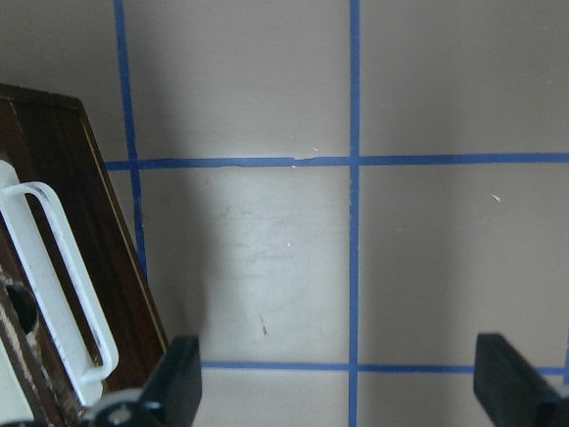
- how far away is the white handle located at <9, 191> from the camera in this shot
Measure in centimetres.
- 33 centimetres
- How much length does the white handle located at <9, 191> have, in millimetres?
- 164 millimetres
